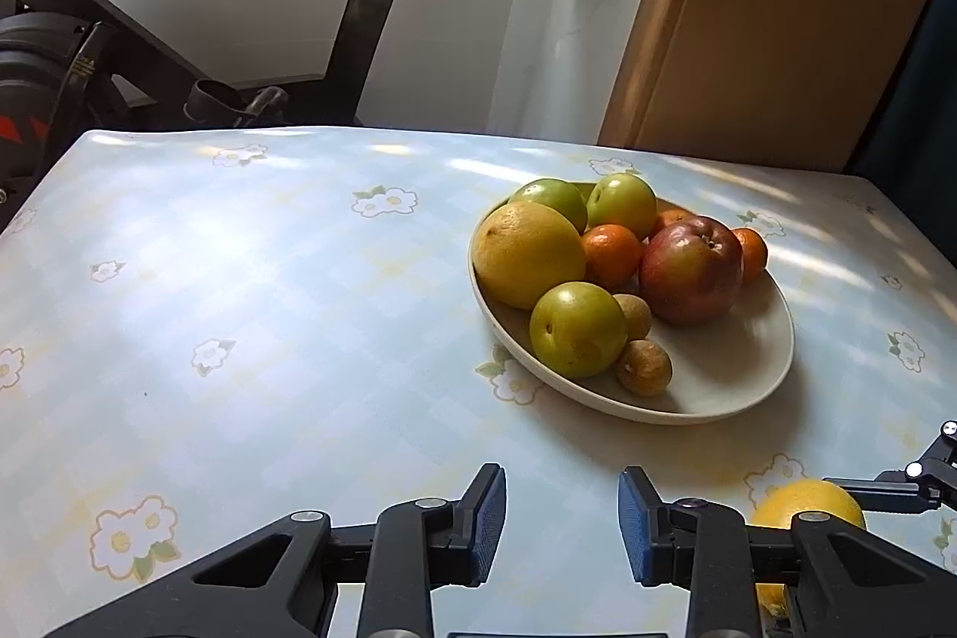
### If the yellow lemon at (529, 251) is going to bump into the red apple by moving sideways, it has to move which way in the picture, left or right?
Right

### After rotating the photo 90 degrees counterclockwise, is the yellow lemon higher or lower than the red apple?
Lower

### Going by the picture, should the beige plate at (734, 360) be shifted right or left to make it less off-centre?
Left

